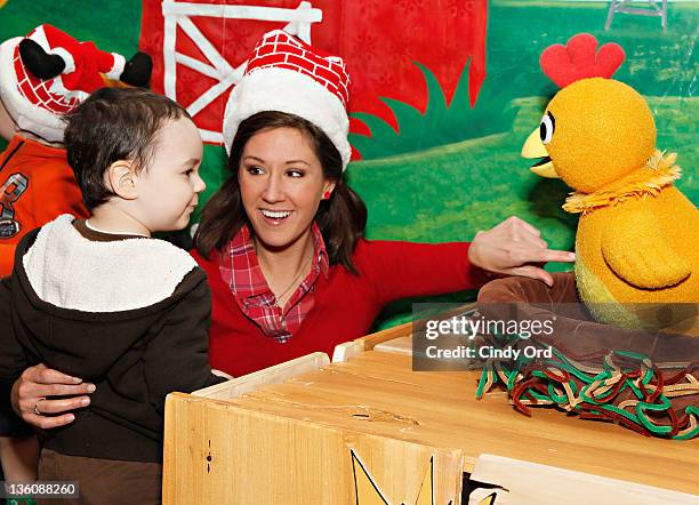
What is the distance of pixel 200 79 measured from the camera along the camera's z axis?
1.65 m

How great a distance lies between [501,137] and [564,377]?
0.65 meters

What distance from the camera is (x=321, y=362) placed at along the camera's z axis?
102 centimetres

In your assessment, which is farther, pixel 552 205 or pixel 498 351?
pixel 552 205

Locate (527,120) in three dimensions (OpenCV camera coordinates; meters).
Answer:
(0.29, -0.22, 1.36)

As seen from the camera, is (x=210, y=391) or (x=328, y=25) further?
(x=328, y=25)

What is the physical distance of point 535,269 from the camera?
3.63 feet

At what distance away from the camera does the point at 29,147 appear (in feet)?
5.43

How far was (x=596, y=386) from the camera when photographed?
0.81 meters

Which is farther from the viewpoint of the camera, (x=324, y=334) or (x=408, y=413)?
(x=324, y=334)

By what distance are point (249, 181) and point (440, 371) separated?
0.49 metres

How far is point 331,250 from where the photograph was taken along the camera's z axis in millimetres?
1468

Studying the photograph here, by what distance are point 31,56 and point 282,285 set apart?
64cm

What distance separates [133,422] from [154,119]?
38cm

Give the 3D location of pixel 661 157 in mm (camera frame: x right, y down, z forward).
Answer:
(353, -108, 941)

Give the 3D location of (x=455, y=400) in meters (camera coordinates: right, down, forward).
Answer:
(0.12, 0.16, 0.91)

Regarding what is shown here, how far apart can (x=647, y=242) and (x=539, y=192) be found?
520 millimetres

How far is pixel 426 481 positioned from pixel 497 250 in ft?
1.79

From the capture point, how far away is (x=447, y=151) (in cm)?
145

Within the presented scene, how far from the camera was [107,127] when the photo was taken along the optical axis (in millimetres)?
1043

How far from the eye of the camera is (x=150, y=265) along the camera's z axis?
986 mm

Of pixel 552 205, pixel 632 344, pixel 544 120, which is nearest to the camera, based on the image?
pixel 632 344

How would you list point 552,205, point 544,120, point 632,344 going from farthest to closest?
1. point 552,205
2. point 544,120
3. point 632,344
